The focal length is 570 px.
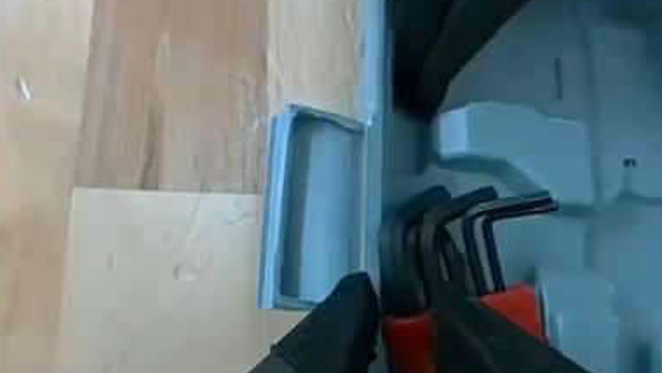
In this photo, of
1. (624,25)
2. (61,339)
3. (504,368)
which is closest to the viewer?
(504,368)

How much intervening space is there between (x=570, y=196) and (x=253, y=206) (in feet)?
0.248

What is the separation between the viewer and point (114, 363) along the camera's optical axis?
113mm

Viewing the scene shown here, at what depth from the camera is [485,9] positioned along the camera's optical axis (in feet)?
0.405

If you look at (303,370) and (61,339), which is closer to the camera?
(303,370)

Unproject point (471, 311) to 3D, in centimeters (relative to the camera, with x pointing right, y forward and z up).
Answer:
(2.2, 8.9, -2.0)

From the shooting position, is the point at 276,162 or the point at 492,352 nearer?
the point at 492,352

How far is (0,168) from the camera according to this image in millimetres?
120

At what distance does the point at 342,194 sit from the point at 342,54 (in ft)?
0.141

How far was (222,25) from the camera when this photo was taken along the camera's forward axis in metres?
0.141

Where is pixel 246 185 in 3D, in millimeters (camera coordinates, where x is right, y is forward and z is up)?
(-19, 131, 0)

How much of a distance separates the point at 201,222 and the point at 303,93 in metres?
0.041

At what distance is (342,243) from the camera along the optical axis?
0.116 m

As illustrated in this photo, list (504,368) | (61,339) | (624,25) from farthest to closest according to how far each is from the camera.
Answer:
(624,25) > (61,339) > (504,368)

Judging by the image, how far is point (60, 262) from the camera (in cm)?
11.7

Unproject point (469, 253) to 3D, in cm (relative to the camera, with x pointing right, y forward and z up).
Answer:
(3.0, 12.1, -1.5)

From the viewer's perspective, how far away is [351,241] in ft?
0.383

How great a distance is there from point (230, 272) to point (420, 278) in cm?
4.1

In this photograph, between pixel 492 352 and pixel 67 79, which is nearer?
pixel 492 352

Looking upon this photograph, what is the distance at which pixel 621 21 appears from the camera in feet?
0.533

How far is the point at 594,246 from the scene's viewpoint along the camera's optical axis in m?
0.141

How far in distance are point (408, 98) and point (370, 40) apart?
1.7 centimetres
